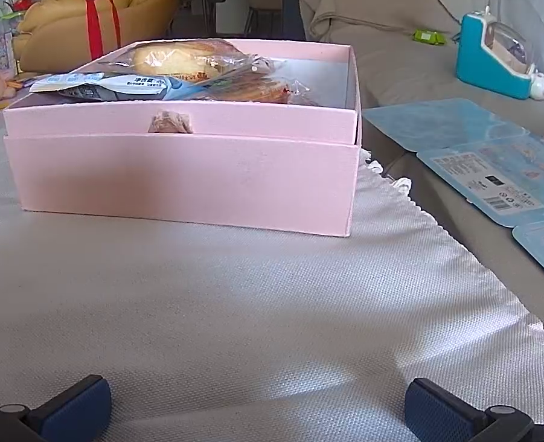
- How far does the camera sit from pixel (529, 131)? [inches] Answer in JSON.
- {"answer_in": 24.5}
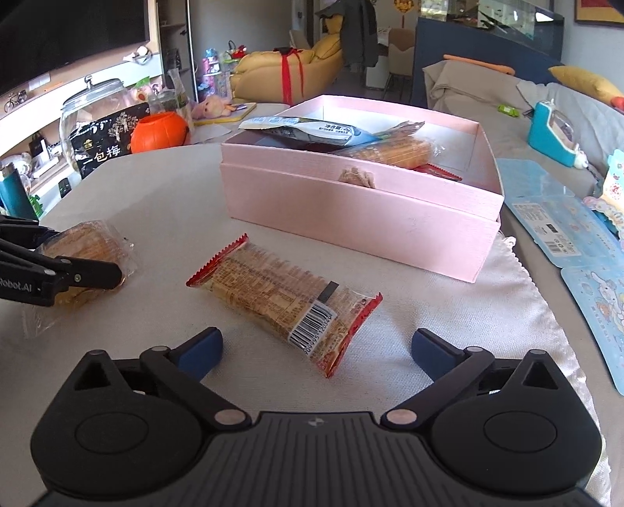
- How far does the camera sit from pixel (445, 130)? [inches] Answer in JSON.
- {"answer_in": 11.2}
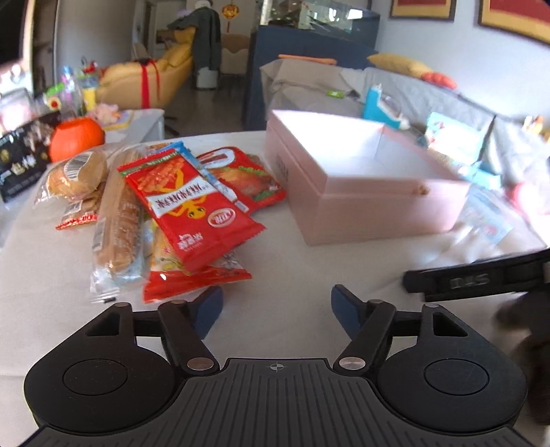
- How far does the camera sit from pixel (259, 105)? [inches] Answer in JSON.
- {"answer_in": 71.0}
